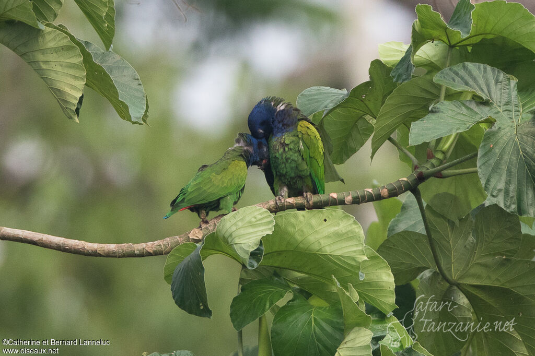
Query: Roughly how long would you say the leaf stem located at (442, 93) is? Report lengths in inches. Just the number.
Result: 6.9
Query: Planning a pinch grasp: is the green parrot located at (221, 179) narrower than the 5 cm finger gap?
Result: nope
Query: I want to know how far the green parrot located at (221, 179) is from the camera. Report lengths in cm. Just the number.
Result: 127.6
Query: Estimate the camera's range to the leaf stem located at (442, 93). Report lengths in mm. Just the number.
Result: 1037
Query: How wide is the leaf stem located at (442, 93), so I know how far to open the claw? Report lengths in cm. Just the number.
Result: 0.7
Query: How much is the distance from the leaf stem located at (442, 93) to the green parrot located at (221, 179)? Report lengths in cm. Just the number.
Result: 46.7
